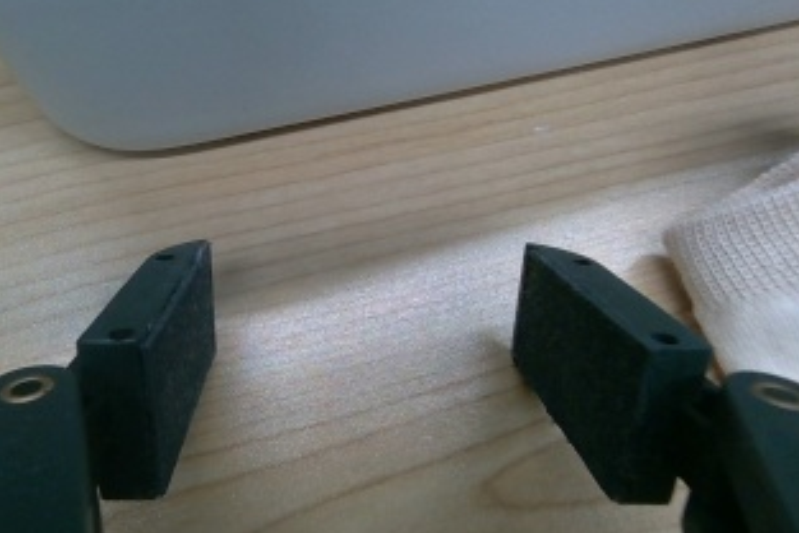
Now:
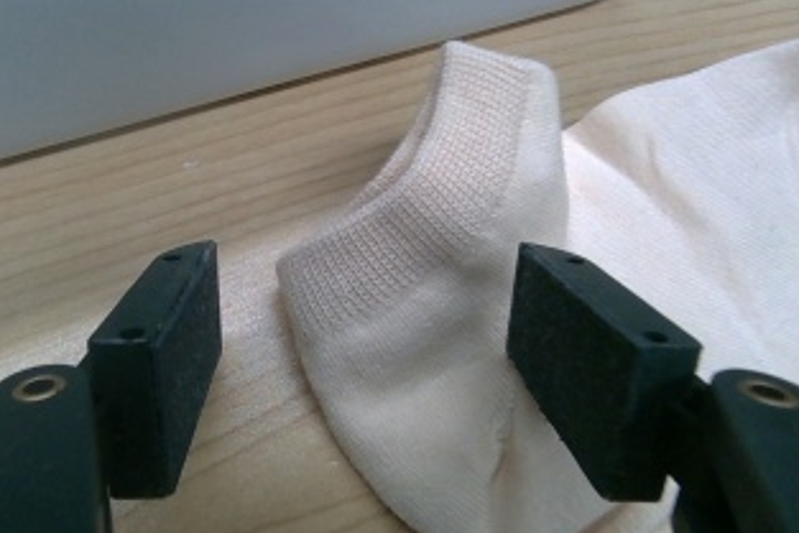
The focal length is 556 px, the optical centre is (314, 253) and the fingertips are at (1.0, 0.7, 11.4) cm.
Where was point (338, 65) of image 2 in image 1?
[683, 41]
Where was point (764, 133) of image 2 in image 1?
out of view
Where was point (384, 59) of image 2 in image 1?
[731, 37]
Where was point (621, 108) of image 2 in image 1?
out of view
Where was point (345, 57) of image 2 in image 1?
[691, 34]
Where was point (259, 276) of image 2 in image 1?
[629, 243]
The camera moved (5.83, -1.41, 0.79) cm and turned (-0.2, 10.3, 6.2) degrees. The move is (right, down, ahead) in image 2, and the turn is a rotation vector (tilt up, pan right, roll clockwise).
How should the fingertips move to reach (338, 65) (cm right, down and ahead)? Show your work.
Match in image 1: (683, 41)
Lens distortion: small
Corrected for the turn = (683, 41) rotated by (0.2, -10.3, -6.2) degrees = (532, 28)
Shift in x = 532 - 338 = 194 px
Pixels from centre = 532 - 314 = 218 px
Depth = (focal length * move right - pixels from centre * move ahead) / shift = (556 * 5.83 - 218 * 0.79) / 194 = (3241.48 - 172.22) / 194 = 3069.26 / 194 = 15.8 cm
Right of the camera = (x - centre x) * depth / focal length = (338 - 314) * 15.8 / 556 = 0.7 cm
Down from the camera = (y - centre y) * depth / focal length = (65 - 253) * 15.8 / 556 = -5.3 cm
From the fingertips = (right, down, depth) - fingertips = (0.7, -5.3, 15.8) - (1.0, 0.7, 11.4) = (-0.3, -6.0, 4.4) cm
Between the fingers? no
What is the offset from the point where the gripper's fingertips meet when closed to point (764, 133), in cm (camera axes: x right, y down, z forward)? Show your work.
Match in image 1: out of view, so can't triangulate
Depth by eye: about 15.1 cm
Right of the camera: about 12.4 cm
Down from the camera: about -3.3 cm
From the fingertips = (right, down, depth) - fingertips = (12.4, -3.3, 15.1) - (1.0, 0.7, 11.4) = (11.4, -4.0, 3.7) cm
Between the fingers? no
